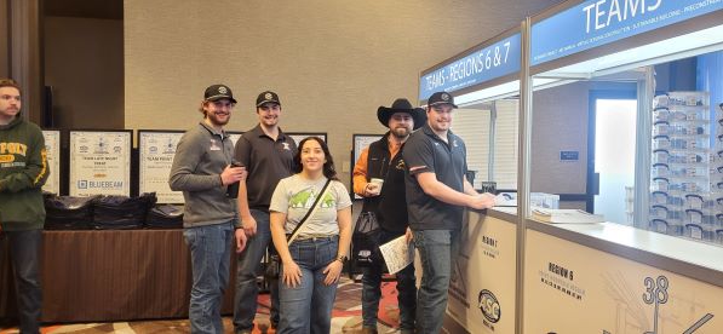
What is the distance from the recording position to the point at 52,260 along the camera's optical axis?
144 inches

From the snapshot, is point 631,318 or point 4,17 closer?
point 631,318

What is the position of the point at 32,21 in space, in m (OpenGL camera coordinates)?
(-2.82, 1.25, -4.61)

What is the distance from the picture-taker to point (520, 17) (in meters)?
5.95

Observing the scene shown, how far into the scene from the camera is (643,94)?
3.11 m

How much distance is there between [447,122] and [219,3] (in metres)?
3.26

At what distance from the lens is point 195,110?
5.25 metres

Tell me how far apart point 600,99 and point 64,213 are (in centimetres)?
542

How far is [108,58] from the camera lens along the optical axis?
8002 mm

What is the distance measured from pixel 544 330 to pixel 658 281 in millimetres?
770

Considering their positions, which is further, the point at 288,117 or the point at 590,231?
the point at 288,117

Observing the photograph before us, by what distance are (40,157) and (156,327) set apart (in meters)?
1.34

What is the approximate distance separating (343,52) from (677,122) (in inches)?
123

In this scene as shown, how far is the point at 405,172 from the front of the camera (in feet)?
10.1

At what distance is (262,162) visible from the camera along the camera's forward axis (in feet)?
10.9

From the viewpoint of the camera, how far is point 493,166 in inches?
170

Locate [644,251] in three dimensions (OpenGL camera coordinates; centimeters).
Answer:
(93, -28, -177)

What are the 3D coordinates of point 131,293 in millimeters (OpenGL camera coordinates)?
(-1605, -883, -3759)

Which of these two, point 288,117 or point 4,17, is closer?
point 4,17

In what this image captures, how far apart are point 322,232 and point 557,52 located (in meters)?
1.33

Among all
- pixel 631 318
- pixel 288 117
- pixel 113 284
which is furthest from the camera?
pixel 288 117

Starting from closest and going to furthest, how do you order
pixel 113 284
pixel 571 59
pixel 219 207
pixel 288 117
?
pixel 571 59, pixel 219 207, pixel 113 284, pixel 288 117

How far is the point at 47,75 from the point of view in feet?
25.6
